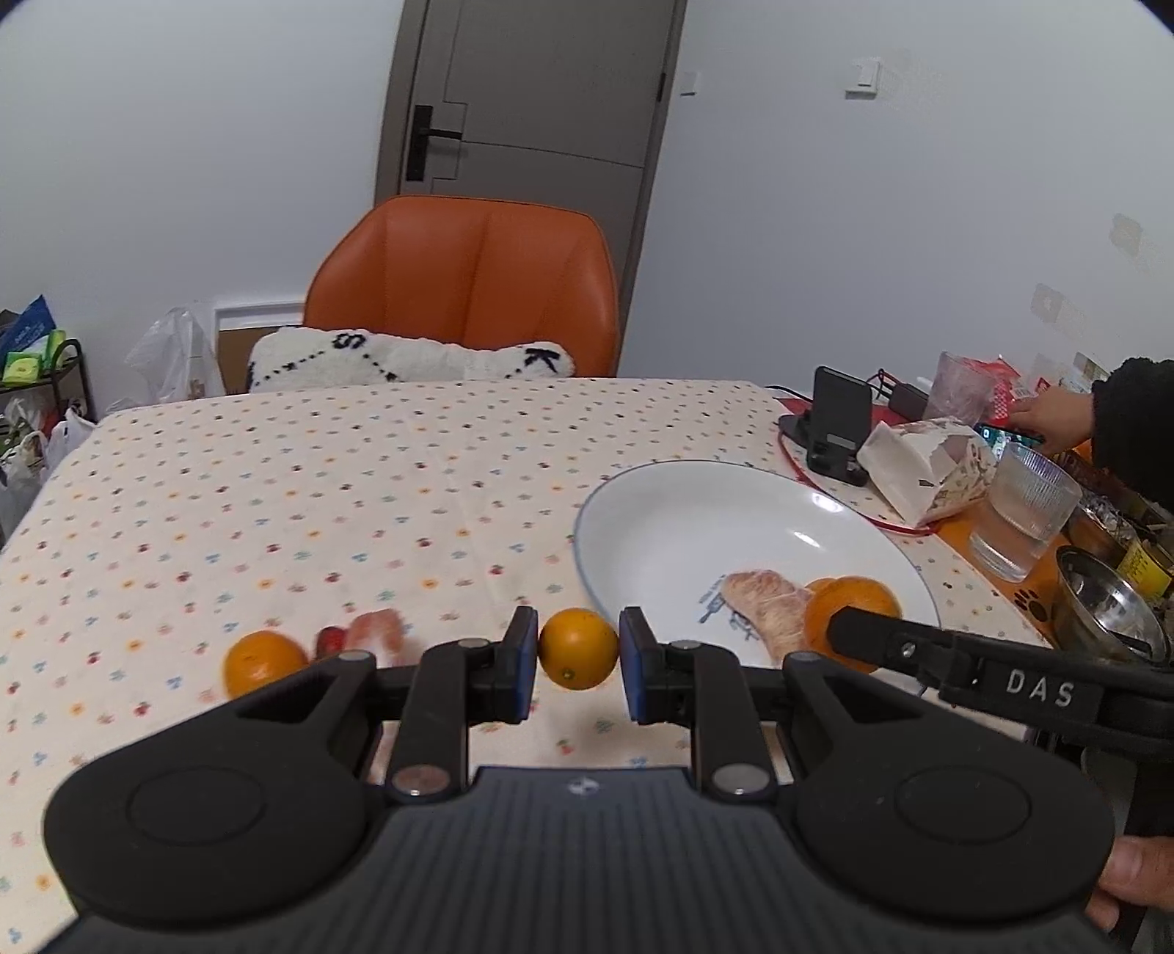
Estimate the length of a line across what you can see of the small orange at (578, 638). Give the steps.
Physical span ≈ 2.3 cm
Opposite edges: (578, 608), (578, 690)
Apparent span = 690 − 608 = 82 px
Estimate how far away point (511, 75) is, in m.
1.287
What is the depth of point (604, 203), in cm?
163.5
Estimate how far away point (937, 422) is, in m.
0.449
